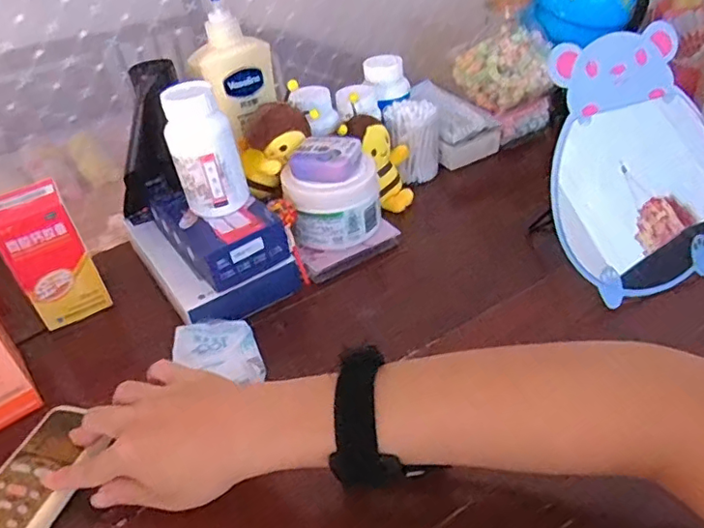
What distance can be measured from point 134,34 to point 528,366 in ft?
1.72

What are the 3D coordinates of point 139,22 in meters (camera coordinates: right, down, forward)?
(-0.219, -0.249, 0.582)

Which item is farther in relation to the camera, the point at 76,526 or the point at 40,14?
the point at 40,14

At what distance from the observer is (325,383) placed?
11.47 inches

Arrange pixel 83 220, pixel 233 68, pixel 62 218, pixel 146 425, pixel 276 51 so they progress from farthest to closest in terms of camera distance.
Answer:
1. pixel 276 51
2. pixel 83 220
3. pixel 233 68
4. pixel 62 218
5. pixel 146 425

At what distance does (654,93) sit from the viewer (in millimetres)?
439

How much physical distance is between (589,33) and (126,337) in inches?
23.93

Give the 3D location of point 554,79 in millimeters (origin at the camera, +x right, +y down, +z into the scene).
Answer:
(152, -138, 423)

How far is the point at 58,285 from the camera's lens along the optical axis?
47.8 centimetres

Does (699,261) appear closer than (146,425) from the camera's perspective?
No

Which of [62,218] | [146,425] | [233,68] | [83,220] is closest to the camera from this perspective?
[146,425]

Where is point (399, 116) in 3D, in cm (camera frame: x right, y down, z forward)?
(5.0, -15.4, 59.0)

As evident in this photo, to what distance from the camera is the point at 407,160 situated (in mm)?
618

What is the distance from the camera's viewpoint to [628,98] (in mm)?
439

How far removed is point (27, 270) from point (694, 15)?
0.76 m

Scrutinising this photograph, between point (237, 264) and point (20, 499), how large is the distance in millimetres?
211

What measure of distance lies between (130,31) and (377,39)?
1.027 feet

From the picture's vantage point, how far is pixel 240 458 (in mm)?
284

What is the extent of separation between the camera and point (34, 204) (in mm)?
443

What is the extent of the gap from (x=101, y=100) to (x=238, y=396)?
0.42 meters

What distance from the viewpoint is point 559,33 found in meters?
0.63

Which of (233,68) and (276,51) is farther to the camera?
(276,51)

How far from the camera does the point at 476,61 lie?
2.128ft
